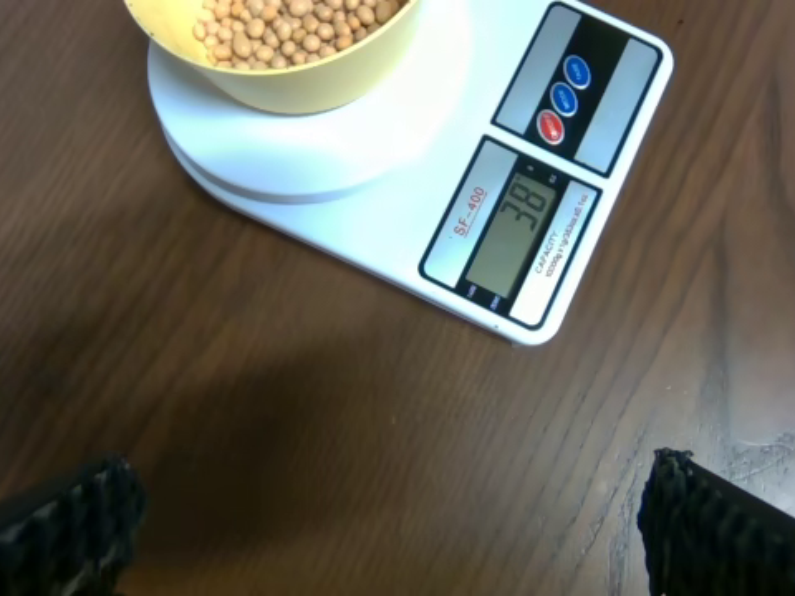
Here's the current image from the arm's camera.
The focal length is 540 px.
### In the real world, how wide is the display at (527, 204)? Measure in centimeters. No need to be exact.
2 cm

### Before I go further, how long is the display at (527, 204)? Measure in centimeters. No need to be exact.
5 cm

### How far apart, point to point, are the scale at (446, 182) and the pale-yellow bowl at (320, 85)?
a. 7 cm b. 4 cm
a.

